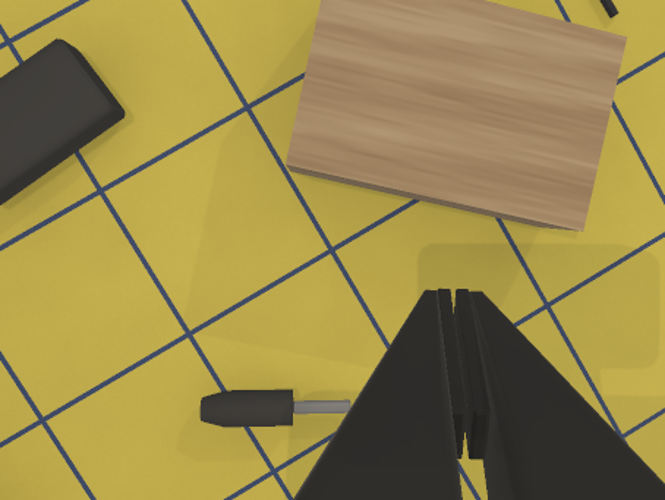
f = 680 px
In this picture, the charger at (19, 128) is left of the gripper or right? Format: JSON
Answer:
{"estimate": "left"}
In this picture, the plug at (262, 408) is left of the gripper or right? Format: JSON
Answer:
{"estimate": "left"}
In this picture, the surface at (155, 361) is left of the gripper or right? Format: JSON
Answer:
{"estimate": "left"}
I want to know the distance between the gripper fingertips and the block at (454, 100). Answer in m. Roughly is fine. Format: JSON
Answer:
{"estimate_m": 0.08}
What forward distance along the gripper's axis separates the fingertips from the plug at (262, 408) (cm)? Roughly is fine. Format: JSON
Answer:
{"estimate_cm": 6}
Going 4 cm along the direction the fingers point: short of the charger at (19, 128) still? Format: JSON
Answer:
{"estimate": true}
